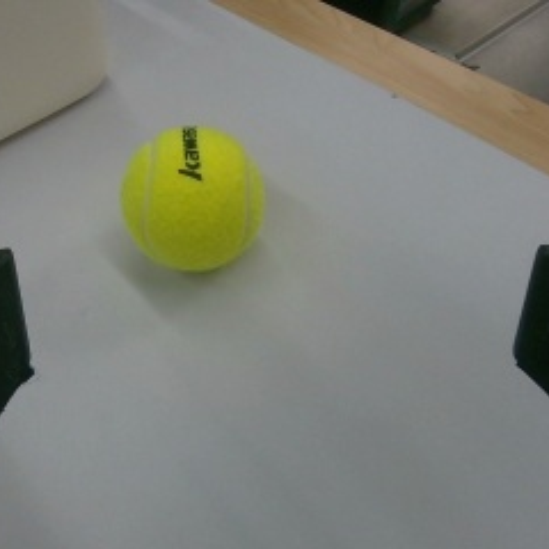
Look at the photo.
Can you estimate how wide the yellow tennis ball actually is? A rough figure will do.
~0.06 m.
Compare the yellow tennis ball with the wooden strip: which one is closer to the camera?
The yellow tennis ball.
